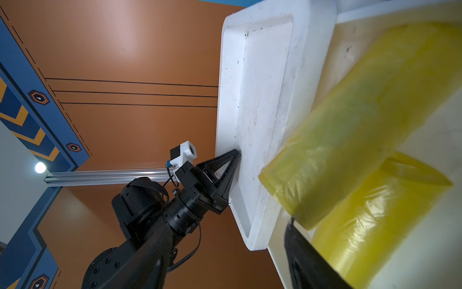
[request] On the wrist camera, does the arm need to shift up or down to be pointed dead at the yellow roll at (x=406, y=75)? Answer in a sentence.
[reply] To point right at the yellow roll at (x=406, y=75), the image-frame shift for the gripper is up.
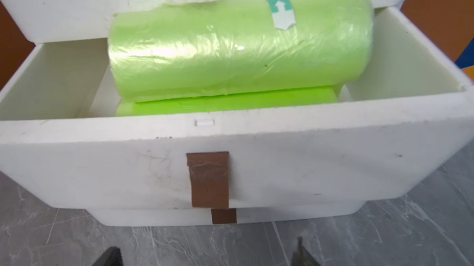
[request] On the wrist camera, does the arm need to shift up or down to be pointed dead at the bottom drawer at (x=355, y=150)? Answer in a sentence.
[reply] To point right at the bottom drawer at (x=355, y=150), the image-frame shift for the gripper is up.
